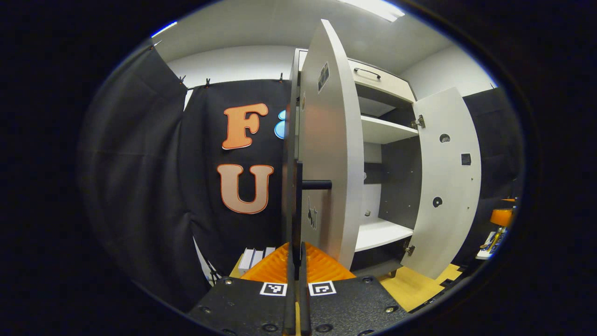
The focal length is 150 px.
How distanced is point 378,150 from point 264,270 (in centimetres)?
76.2

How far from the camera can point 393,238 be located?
400 mm

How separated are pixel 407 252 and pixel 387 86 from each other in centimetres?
74.3

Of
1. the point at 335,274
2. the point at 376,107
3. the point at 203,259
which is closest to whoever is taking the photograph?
the point at 335,274

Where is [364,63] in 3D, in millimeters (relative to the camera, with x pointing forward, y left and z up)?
(398, -264, 474)

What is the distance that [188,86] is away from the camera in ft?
2.453

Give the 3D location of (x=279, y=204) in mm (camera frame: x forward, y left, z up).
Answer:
(793, 98, -213)

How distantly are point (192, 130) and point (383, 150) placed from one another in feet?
3.662

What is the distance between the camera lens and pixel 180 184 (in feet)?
2.287

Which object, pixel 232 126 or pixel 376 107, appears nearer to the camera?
pixel 376 107

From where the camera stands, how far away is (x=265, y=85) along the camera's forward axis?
2.707 ft

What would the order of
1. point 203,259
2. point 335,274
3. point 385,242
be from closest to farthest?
point 335,274 < point 385,242 < point 203,259

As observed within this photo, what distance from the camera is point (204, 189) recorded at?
759 mm

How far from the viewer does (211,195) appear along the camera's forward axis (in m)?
0.751

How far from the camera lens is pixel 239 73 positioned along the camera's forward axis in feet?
2.726

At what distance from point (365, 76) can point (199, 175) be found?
0.984 metres

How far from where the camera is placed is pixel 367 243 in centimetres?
40.1

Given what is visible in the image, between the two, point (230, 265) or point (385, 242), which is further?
point (230, 265)

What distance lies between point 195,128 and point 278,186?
0.677 meters

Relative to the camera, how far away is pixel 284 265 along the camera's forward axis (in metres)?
0.089

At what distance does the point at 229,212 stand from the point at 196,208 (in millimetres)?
222

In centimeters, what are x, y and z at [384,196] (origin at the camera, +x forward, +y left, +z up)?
(63.9, -43.0, -14.8)
